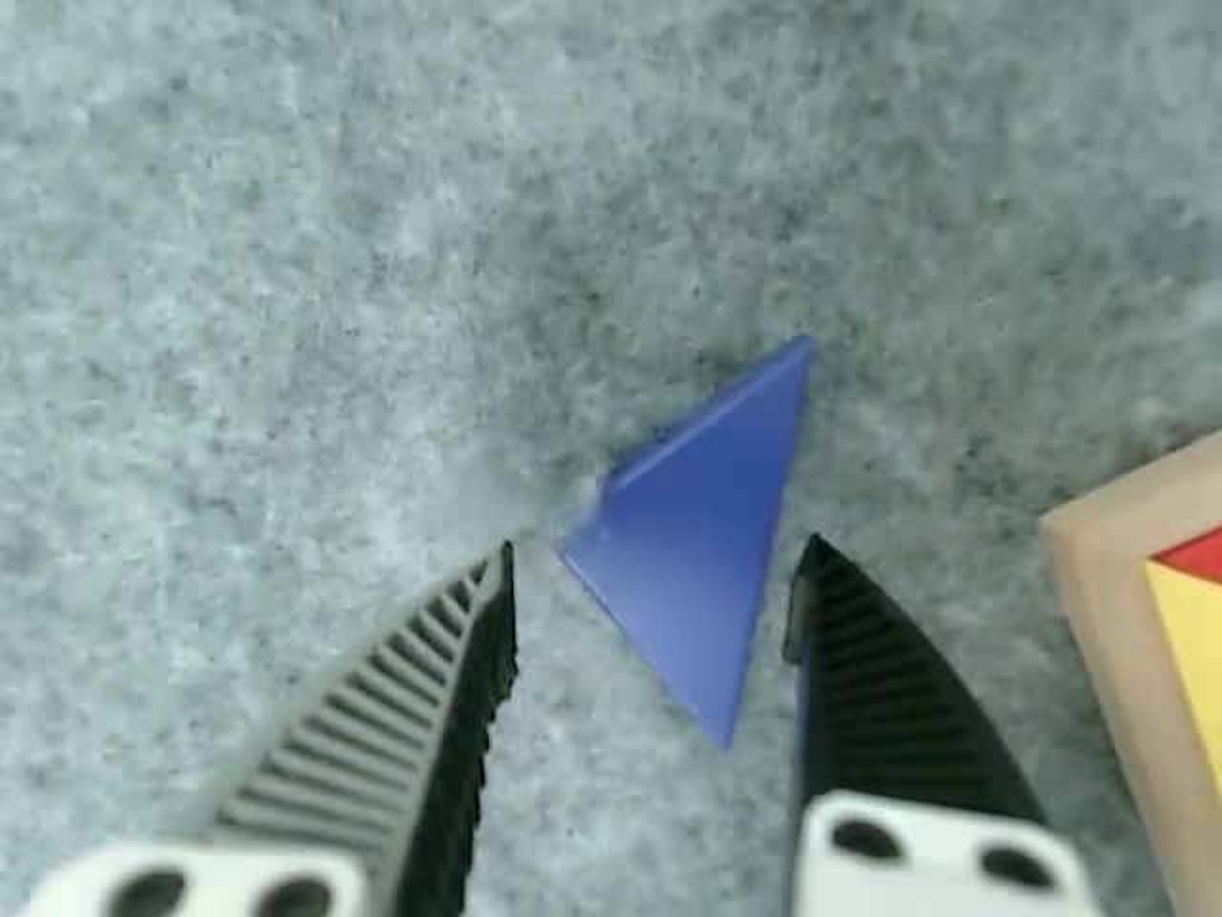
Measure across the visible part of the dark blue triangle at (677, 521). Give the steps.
True size ≈ 2.7 cm
Edge pixels: (597, 504), (773, 543)
Size in the image = √((773 − 597)² + (543 − 504)²) = 180 px
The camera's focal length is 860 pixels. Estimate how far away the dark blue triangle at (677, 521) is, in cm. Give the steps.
Distance = focal length × true size / size in the image = 860 × 2.7 / 180 = 12.9 cm
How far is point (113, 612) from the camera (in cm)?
13.9
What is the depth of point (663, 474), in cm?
12.7
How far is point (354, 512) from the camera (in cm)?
13.7
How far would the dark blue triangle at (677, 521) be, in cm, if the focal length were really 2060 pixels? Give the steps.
Distance = focal length × true size / size in the image = 2060 × 2.7 / 180 = 30.9 cm
